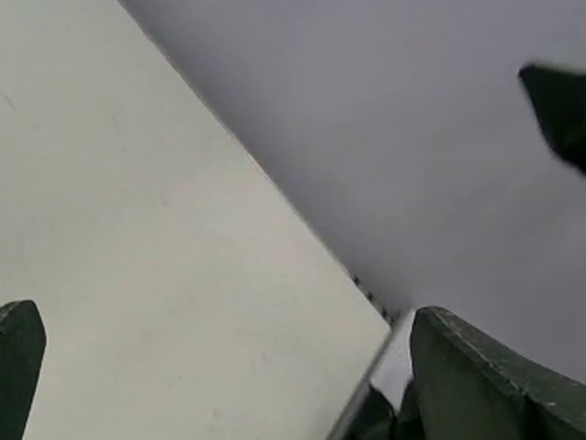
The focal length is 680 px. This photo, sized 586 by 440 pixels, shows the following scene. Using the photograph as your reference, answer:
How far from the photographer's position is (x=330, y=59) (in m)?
0.861

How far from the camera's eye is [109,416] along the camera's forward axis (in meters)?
0.535

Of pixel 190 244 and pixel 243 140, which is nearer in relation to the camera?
pixel 190 244

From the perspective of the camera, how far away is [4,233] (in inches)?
22.09

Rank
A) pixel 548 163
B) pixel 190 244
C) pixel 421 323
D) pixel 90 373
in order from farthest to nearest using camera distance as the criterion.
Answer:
pixel 548 163, pixel 190 244, pixel 90 373, pixel 421 323

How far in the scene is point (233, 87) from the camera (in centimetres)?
92.5

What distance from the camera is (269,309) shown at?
74.7 cm

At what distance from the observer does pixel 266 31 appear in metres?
0.880

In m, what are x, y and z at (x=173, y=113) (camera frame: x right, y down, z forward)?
(-0.147, -0.130, 0.825)

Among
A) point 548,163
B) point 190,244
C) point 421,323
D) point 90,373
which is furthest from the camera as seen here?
point 548,163

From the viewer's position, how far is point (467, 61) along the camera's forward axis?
0.800m

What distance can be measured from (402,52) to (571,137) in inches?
14.59

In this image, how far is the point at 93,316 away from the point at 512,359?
51.7cm

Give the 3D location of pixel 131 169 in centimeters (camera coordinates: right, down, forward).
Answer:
(-17.3, -5.3, 71.7)

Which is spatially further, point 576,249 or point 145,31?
point 145,31

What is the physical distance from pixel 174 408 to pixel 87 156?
27.2cm

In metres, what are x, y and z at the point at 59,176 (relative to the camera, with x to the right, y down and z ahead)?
(-0.225, -0.041, 0.640)

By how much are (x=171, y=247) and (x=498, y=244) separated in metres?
0.419

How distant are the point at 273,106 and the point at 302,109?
0.139 ft

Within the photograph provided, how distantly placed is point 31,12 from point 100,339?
0.398 meters

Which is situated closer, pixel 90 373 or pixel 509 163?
pixel 90 373

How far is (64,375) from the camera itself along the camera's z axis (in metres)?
0.528

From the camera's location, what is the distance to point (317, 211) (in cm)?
94.4
